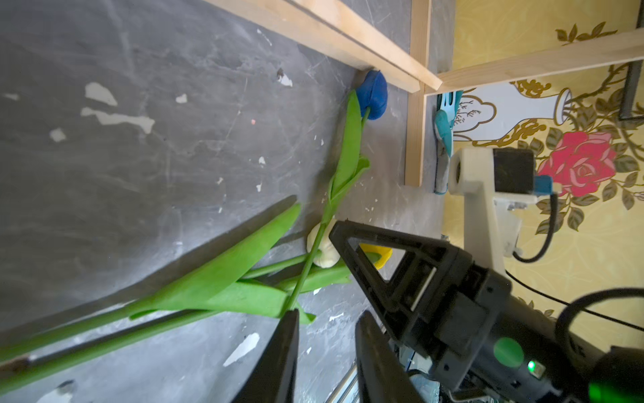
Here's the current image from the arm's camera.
gripper aperture needed for the blue tulip at (372,94)? -> Around 0.031 m, I'd say.
